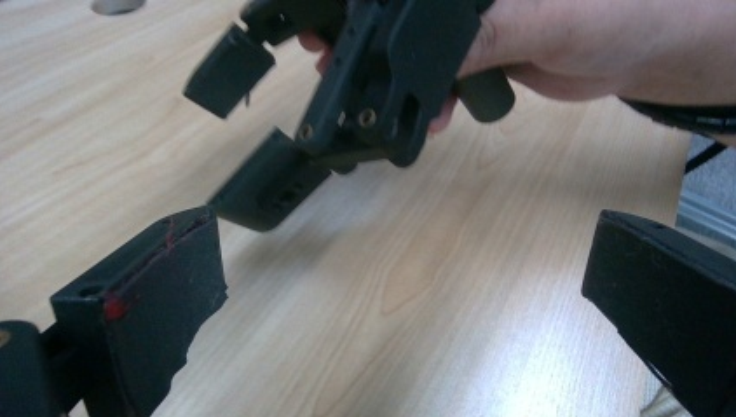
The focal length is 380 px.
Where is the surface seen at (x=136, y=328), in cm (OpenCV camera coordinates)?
(-3.7, 1.9, 6.0)

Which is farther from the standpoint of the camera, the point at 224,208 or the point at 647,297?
the point at 224,208

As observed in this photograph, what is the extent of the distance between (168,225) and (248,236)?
0.154 meters

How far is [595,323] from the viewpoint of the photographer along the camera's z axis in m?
0.202

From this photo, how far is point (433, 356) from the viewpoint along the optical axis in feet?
0.616

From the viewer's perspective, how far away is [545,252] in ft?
0.749

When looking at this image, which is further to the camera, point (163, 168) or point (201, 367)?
point (163, 168)

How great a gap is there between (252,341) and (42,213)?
15.6cm

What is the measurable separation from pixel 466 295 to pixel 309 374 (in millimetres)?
92

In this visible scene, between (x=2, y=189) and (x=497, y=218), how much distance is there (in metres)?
0.310

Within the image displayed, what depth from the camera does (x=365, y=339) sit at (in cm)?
19.1

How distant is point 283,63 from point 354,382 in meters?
0.267

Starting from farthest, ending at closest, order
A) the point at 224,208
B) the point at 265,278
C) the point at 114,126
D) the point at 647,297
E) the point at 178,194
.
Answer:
the point at 114,126, the point at 178,194, the point at 265,278, the point at 224,208, the point at 647,297

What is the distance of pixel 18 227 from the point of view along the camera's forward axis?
218 millimetres

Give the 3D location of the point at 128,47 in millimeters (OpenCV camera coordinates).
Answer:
(-212, -142, 333)

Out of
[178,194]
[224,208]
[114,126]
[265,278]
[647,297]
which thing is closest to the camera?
[647,297]

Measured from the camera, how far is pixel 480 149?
0.912 ft

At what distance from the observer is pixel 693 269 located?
65 mm

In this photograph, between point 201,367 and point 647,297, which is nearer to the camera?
point 647,297

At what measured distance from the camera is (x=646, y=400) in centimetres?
18.1

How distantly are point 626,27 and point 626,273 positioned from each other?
0.108m

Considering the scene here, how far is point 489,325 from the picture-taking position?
199 mm

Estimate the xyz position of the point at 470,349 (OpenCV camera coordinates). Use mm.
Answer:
(52, 71, 191)
